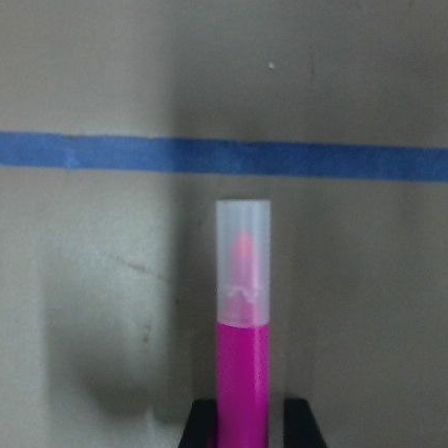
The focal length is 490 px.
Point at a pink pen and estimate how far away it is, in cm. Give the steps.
Position in the image: (243, 219)
Edge pixels: (217, 352), (268, 352)
Size in the image = 268 - 217 = 51 px
Physical size ≈ 1.5 cm
Distance from the camera = focal length × physical size / size in the image = 490 × 1.5 / 51 = 14.4 cm
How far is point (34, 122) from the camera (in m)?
0.142
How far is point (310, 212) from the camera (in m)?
0.147
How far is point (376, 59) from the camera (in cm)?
14.3
